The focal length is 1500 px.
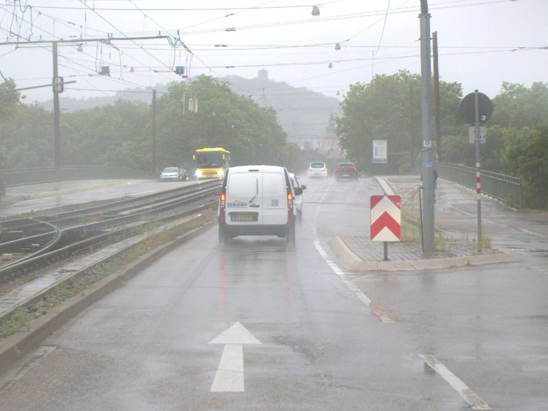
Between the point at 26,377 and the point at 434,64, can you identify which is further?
the point at 434,64

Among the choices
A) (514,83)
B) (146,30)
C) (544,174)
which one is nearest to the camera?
(514,83)

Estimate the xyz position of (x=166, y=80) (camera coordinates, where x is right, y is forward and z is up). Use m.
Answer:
(-1.90, 26.51, 2.20)

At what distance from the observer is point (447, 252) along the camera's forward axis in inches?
1057

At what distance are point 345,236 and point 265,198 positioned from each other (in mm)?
8304

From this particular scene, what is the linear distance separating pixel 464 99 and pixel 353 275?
3572 mm

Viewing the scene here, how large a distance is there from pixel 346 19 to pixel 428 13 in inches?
52.7

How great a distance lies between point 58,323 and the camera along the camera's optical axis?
14.1m

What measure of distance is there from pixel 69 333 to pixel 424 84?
11460mm

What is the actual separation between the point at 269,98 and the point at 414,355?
532 centimetres

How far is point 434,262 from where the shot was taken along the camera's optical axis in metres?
24.8

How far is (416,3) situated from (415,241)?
12.7ft

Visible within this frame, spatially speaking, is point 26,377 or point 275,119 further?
point 275,119

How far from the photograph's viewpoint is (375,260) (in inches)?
974

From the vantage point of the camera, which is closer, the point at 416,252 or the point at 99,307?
the point at 99,307

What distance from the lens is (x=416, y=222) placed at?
24.6 metres

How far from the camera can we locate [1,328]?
1336 cm

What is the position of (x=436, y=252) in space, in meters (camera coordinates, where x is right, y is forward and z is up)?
(2.66, 24.65, -0.76)

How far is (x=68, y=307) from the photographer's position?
15779 mm

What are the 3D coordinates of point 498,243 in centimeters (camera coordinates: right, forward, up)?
(435, 2912, -73)

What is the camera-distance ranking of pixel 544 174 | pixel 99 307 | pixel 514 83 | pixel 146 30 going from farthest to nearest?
pixel 544 174 → pixel 146 30 → pixel 514 83 → pixel 99 307

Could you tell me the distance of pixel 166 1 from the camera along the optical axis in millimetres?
26389

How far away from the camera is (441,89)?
1049 inches
